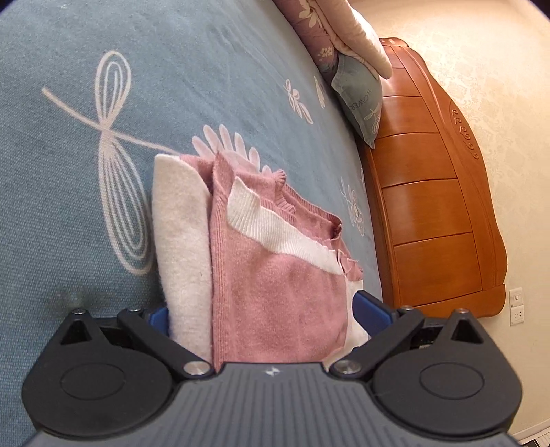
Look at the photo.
Operator: What is the distance between the camera and the spot at column 312, row 24 (cm)? Roughly is fine. Use a full sentence.
Robot: The camera sees the spot at column 312, row 24 at a depth of 64 cm.
Operator: Estimate depth: the spot at column 185, row 208. Report lengths in cm. Roughly is fine. Use a full sentence.
Robot: Seen from the camera, the spot at column 185, row 208 lies at a depth of 13 cm.
Operator: What's the depth to the spot at column 397, row 192 (cm)? Roughly is fine. Use a full sentence.
Robot: The scene depth at the spot at column 397, row 192 is 100 cm.
Operator: Between the spot at column 185, row 39 and the spot at column 316, row 350, which is nearer the lens? Use a full sentence.
Robot: In the comparison between the spot at column 316, row 350 and the spot at column 185, row 39, the closer to the camera is the spot at column 185, row 39.
Operator: How far is it from the spot at column 397, row 192 over to the spot at column 311, row 80 (cm)? Roughly is fine. Use a full sentence.
Robot: The direct distance between the spot at column 397, row 192 and the spot at column 311, row 80 works out to 64 cm.
Operator: is the spot at column 116, row 41 nearer to camera compared to the spot at column 311, row 80
(yes/no)
Robot: Yes
Operator: Please compute the straight-line distance between the spot at column 185, row 39 and the spot at column 316, row 350. Report lengths in cm. Roughly is fine. Use a full sentence.
Robot: The spot at column 185, row 39 and the spot at column 316, row 350 are 33 cm apart.
